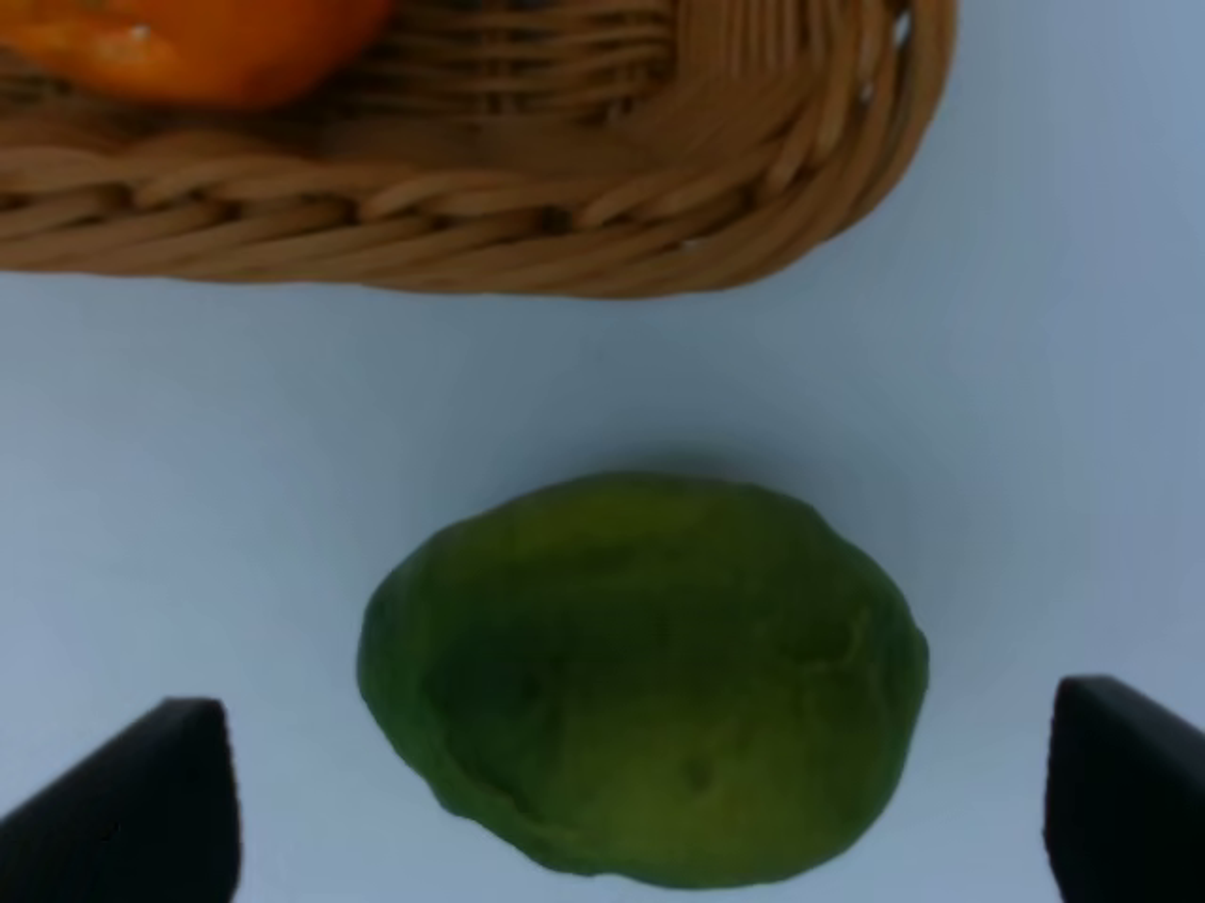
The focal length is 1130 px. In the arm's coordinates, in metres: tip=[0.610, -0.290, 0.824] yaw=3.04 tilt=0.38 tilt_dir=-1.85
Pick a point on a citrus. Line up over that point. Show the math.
Citrus: at (644, 678)
Where the gripper would land: (627, 707)
Gap right in the picture ≈ 0.002 m
Gap up in the picture ≈ 0.003 m
Picture right, in the arm's axes = (cos(yaw), sin(yaw)) = (cos(3.04), sin(3.04)) = (-0.995, 0.101)
Picture up, in the arm's axes = (-sin(yaw), cos(yaw)) = (-0.101, -0.995)
Move = gap right × picture right + gap up × picture up = 0.002 × (-0.995, 0.101) + 0.003 × (-0.101, -0.995) = (-0.002, -0.003) m
Goal = tip + move = (0.610, -0.290) + (-0.002, -0.003) = (0.608, -0.293) m
Distance to move = √((-0.002)² + (-0.003)²) = 0.004 m
Already lined up (within 0.02 m)? 0.004 < 0.02, so yes
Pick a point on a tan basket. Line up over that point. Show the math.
Tan basket: at (471, 190)
Where the gripper would land: (627, 707)
Gap right in the picture ≈ -0.019 m
Gap up in the picture ≈ 0.062 m
Picture right, in the arm's axes = (cos(yaw), sin(yaw)) = (cos(3.04), sin(3.04)) = (-0.995, 0.101)
Picture up, in the arm's axes = (-sin(yaw), cos(yaw)) = (-0.101, -0.995)
Move = gap right × picture right + gap up × picture up = -0.019 × (-0.995, 0.101) + 0.062 × (-0.101, -0.995) = (0.013, -0.064) m
Goal = tip + move = (0.610, -0.290) + (0.013, -0.064) = (0.623, -0.354) m
Distance to move = √(0.013² + (-0.064)²) = 0.065 m
Already lined up (within 0.02 m)? 0.065 ≥ 0.02, so no
